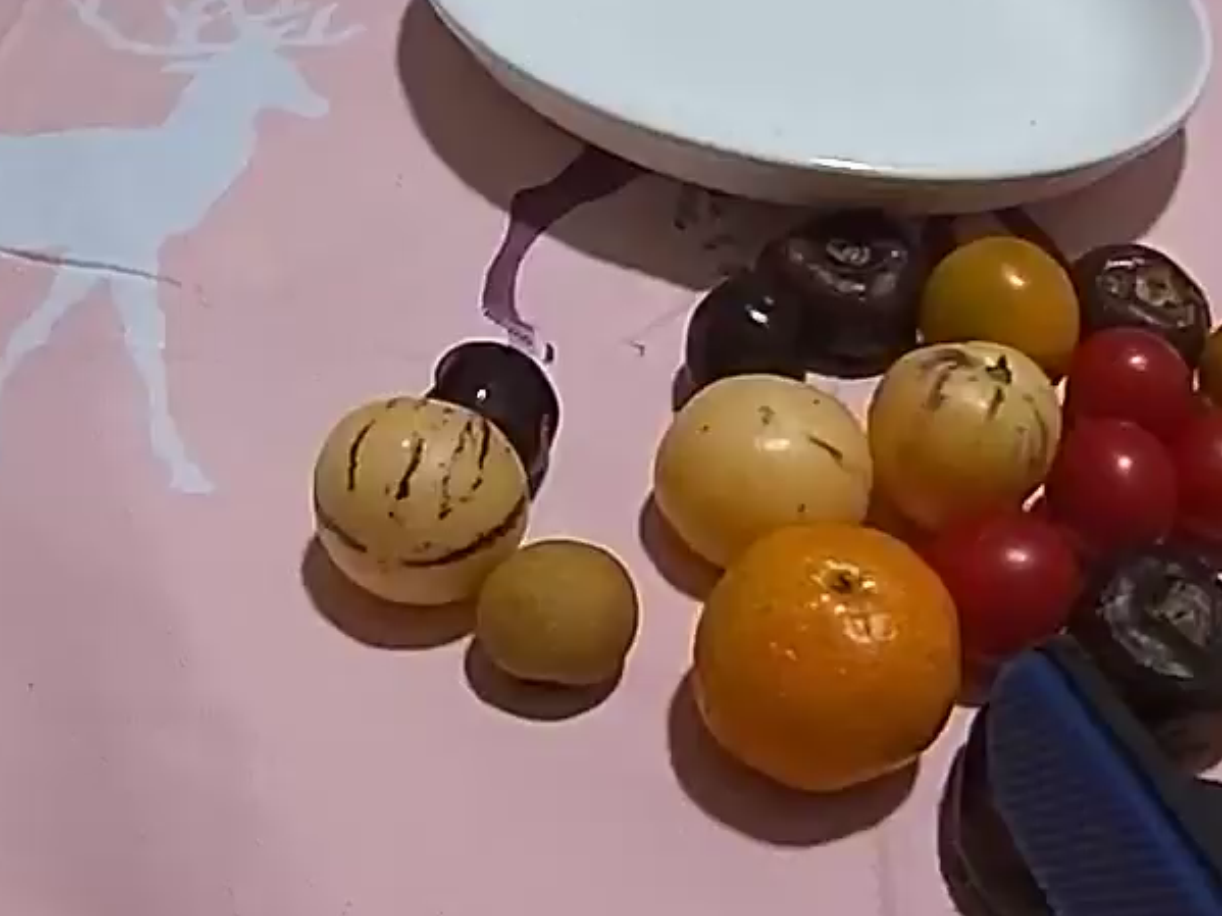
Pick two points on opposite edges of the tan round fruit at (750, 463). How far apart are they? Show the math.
Actual size: about 4.2 cm
Edge pixels: (656, 496), (860, 425)
Apparent size = sqrt((860 - 656)^2 + (496 - 425)^2) = 216 px
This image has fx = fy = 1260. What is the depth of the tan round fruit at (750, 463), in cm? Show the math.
Depth = focal length * actual size / apparent size = 1260 * 4.2 / 216 = 24.5 cm
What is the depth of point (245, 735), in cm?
22.0
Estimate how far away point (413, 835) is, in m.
0.20
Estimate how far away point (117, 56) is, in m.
0.40
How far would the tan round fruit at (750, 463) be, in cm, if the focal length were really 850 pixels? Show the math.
Depth = focal length * actual size / apparent size = 850 * 4.2 / 216 = 16.5 cm
